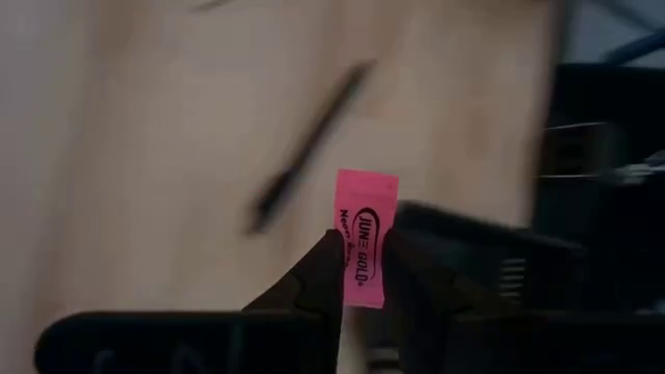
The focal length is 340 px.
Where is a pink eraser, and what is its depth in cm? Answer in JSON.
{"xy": [364, 239], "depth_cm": 10.2}
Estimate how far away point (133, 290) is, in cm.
19.8
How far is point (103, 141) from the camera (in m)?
0.19
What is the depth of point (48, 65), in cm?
18.4
